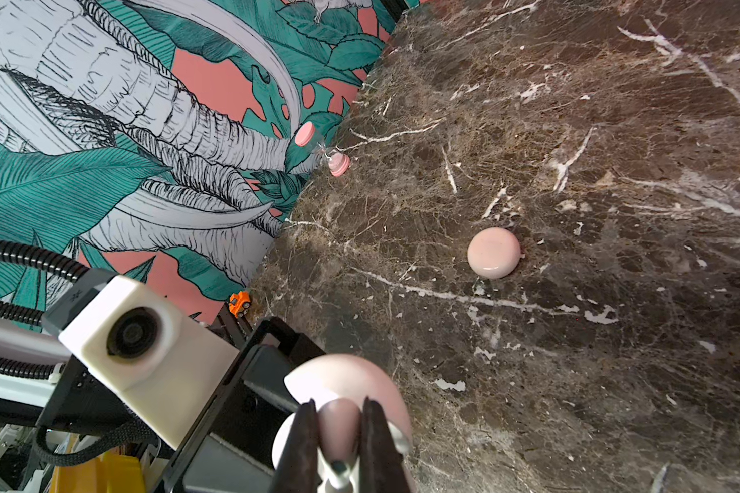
Query: For a two-finger grasp, how wide is the pink round case? I need it in cm. Roughly is fine.
Result: 5cm.
Query: Estimate how far from the lens the pink round case is. I need it in cm. Roughly is fine.
Result: 33cm.
